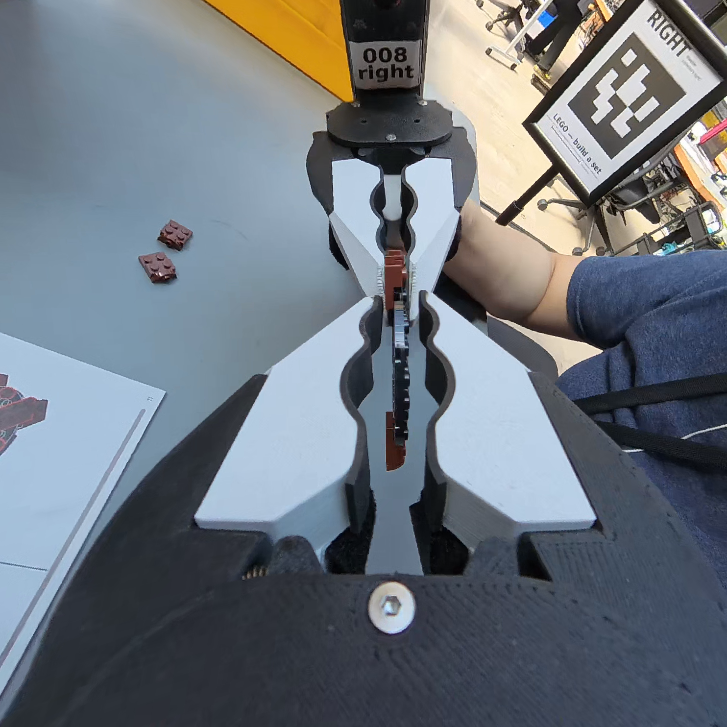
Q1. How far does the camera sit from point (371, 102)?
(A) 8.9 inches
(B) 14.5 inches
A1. A

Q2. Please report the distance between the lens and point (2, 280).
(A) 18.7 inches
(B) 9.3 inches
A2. B

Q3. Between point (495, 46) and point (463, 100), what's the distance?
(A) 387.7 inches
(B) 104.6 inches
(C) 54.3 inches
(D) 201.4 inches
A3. C

